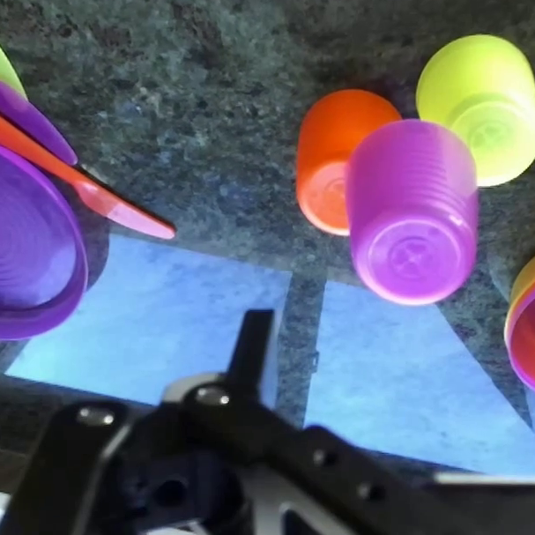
- Toward the yellow cup seen at (476,88), how far does the orange cup seen at (330,149) need to go in each camera direction: left/right, up/down, forward/back? Use inches. Use signs: + is left and up and forward.
= -3.1, 1.1, -0.9
- Picture the camera frozen in place: which way must the purple cup seen at (412,202) move to reach the horizontal centre of the image?
= left
- Would the purple cup seen at (412,202) be narrow enough to fit between fingers spread 5 inches apart? (yes/no)
= Yes
- In the image, is the yellow cup seen at (476,88) down or up with respect to the purple cup seen at (412,202)?
= up
